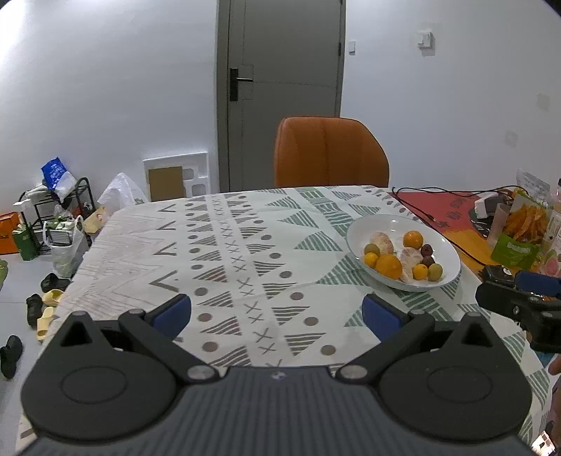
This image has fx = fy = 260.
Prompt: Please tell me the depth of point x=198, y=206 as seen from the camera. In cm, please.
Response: 56.3 centimetres.

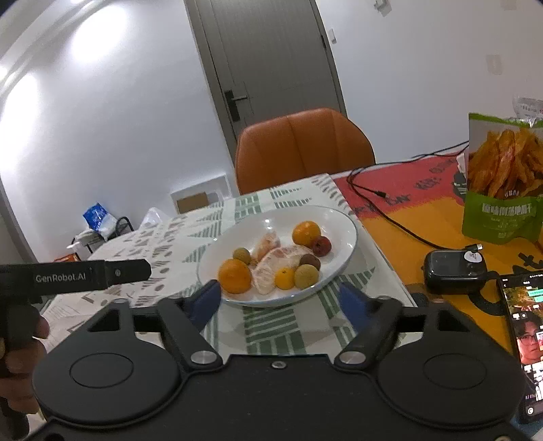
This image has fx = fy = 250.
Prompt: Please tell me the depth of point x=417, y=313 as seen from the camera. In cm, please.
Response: 7.8 centimetres.

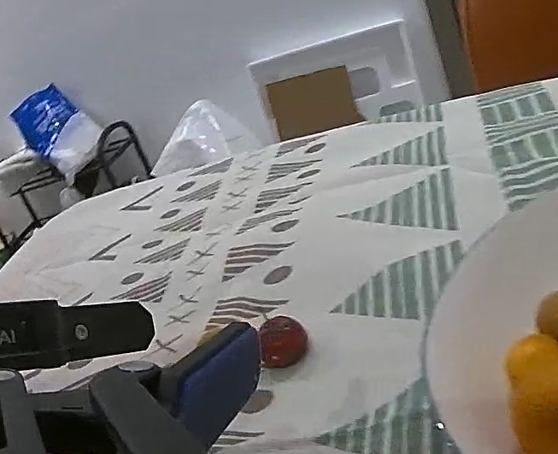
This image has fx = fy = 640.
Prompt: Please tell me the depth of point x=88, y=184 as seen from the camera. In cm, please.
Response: 202.5 centimetres.

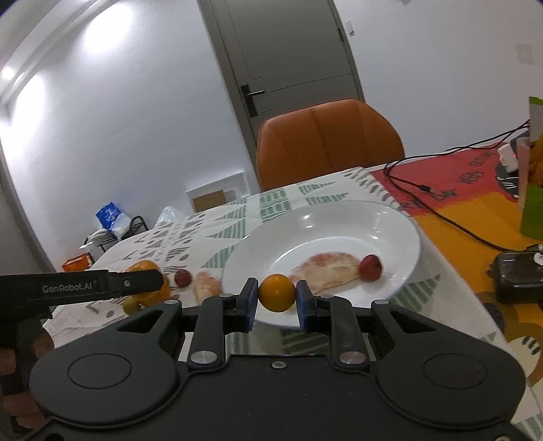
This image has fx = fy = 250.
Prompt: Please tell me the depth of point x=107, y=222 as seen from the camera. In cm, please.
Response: 166.5 centimetres.

